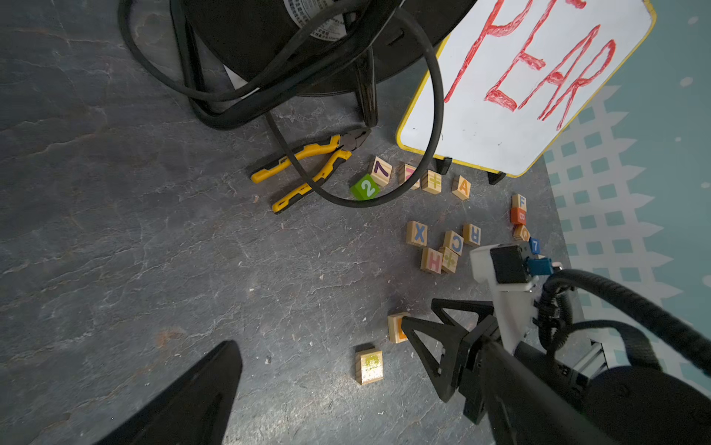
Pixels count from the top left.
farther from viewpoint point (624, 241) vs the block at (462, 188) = Point (624, 241)
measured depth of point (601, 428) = 159 mm
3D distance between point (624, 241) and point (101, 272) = 889 mm
